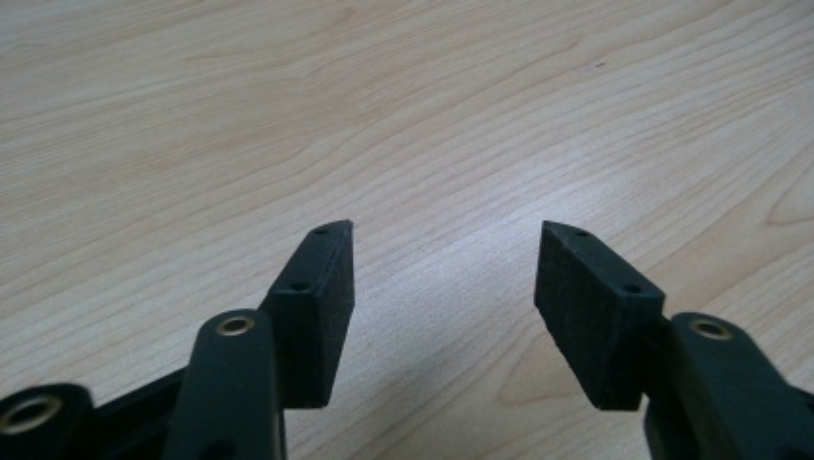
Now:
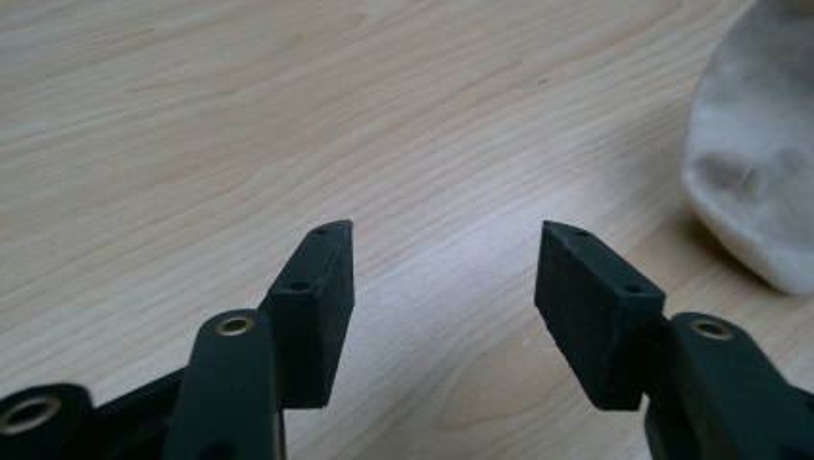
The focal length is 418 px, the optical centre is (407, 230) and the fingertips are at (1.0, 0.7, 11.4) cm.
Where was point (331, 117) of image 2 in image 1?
[386, 92]
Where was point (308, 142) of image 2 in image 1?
[363, 116]
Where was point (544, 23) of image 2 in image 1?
[601, 6]
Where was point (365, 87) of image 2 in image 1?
[420, 63]
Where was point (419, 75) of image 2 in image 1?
[474, 54]
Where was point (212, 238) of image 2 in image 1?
[269, 206]
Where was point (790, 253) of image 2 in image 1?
out of view
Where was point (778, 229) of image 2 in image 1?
out of view
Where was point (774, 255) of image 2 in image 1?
out of view
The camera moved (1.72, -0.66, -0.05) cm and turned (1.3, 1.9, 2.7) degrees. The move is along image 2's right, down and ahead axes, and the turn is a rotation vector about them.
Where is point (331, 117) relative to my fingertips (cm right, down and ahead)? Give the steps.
Match in image 1: (386, 92)
Lens distortion: small
With the camera's turn undone = (386, 92) rotated by (-1.3, -1.9, -2.7) degrees = (366, 104)
Disparity in x = 366 - 331 = 35 px
Pixels from centre = 366 - 407 = -41 px
Depth = (focal length * move right - pixels from centre * move ahead) / disparity = (418 * 1.72 - (-41) * (-0.05)) / 35 = (718.96 - 2.05) / 35 = 716.91 / 35 = 20.5 cm
Right of the camera = (x - centre x) * depth / focal length = (331 - 407) * 20.5 / 418 = -3.7 cm
Down from the camera = (y - centre y) * depth / focal length = (117 - 230) * 20.5 / 418 = -5.5 cm
Offset = (right, down, depth) - fingertips = (-3.7, -5.5, 20.5) - (1.0, 0.7, 11.4) = (-4.7, -6.2, 9.1) cm
Would closing now pinch that exact spot? no
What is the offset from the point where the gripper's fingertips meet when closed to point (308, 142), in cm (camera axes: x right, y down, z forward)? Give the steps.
Match in image 1: (363, 116)
Lens distortion: small
With the camera's turn undone = (363, 116) rotated by (-1.3, -1.9, -2.7) degrees = (344, 128)
Disparity in x = 344 - 308 = 36 px
Pixels from centre = 344 - 407 = -63 px
Depth = (focal length * move right - pixels from centre * move ahead) / disparity = (418 * 1.72 - (-63) * (-0.05)) / 36 = (718.96 - 3.15) / 36 = 715.81 / 36 = 19.9 cm
Right of the camera = (x - centre x) * depth / focal length = (308 - 407) * 19.9 / 418 = -4.7 cm
Down from the camera = (y - centre y) * depth / focal length = (142 - 230) * 19.9 / 418 = -4.2 cm
Offset = (right, down, depth) - fingertips = (-4.7, -4.2, 19.9) - (1.0, 0.7, 11.4) = (-5.7, -4.9, 8.5) cm
Would closing now pinch that exact spot? no
